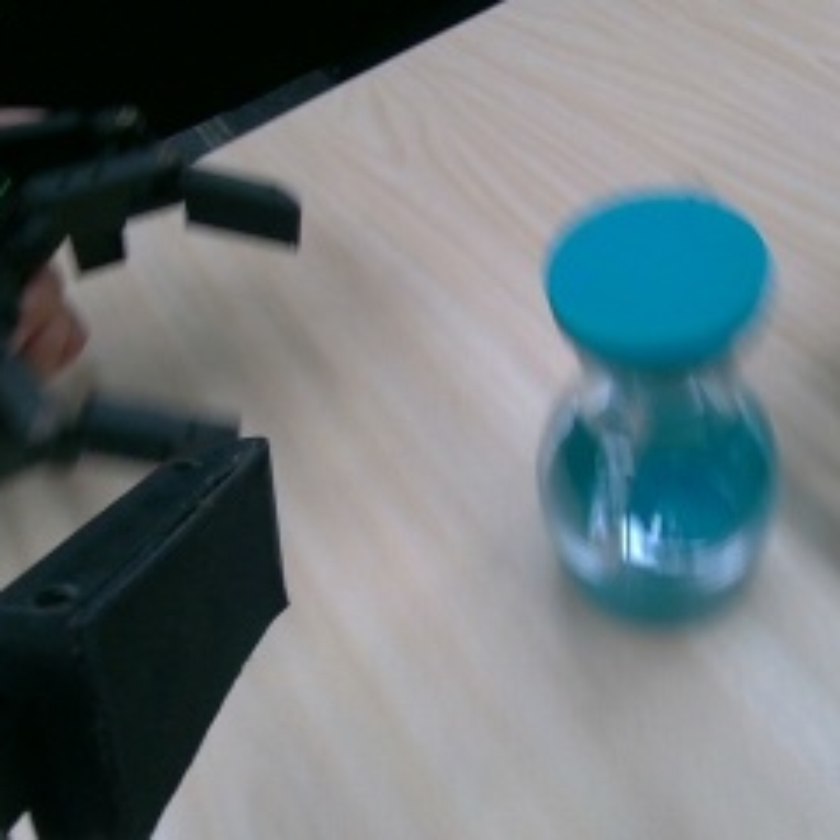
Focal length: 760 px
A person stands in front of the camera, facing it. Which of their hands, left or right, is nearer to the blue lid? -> left
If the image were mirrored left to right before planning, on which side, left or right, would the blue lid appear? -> left
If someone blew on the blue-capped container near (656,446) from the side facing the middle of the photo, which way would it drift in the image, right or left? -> right
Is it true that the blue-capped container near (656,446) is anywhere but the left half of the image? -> yes
